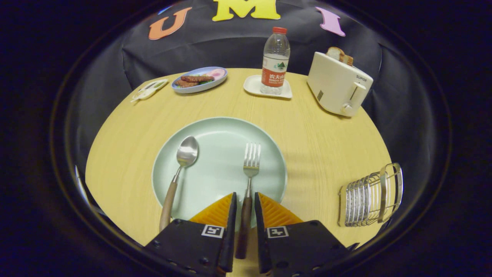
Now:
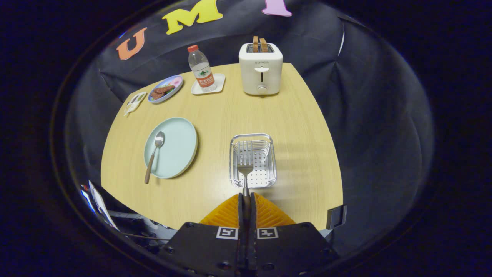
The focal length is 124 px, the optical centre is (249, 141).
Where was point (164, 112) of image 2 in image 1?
[196, 108]
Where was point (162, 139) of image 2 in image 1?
[193, 154]
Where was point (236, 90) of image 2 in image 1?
[309, 102]
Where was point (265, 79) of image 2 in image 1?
[354, 98]
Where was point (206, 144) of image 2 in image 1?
[292, 177]
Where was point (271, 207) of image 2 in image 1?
on the gripper
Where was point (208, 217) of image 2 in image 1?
on the gripper
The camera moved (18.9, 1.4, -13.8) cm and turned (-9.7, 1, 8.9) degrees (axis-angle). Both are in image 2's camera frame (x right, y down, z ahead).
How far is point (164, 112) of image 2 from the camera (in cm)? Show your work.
Match in image 1: (196, 108)
Lens distortion: too large to triangulate
Depth by eye ~ 39.8 cm
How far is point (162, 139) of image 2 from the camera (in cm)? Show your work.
Match in image 1: (193, 154)
Lens distortion: too large to triangulate
Depth by eye ~ 32.9 cm
